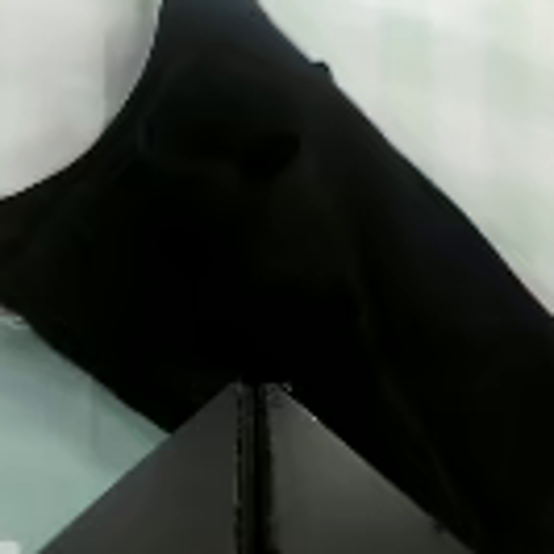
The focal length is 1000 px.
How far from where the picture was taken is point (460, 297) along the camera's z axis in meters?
0.49

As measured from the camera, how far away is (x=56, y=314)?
38.4 centimetres

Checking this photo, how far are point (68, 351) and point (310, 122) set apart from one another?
0.510 ft

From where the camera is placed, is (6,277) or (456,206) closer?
(6,277)

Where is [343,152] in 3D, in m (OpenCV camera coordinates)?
(0.031, -0.058, 0.467)

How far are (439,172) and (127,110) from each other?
0.18 meters

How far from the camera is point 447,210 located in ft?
1.67

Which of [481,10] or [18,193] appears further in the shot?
[481,10]

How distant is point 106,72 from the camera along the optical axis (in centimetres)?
41.5

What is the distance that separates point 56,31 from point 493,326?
25.5cm

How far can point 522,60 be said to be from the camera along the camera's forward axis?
1.873ft

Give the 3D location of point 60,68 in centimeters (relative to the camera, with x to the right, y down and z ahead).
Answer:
(-8.7, -8.4, 40.3)

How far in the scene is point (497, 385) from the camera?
502 millimetres

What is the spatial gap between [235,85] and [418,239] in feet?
0.39

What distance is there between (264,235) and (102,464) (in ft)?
0.40

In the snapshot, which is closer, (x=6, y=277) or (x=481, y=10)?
(x=6, y=277)

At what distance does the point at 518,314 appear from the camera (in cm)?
51.9

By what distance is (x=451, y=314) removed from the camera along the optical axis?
1.607ft

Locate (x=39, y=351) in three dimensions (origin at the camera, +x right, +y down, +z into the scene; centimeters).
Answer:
(-9.0, 2.9, 38.1)

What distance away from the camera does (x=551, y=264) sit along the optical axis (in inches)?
22.06

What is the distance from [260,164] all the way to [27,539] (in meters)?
0.18
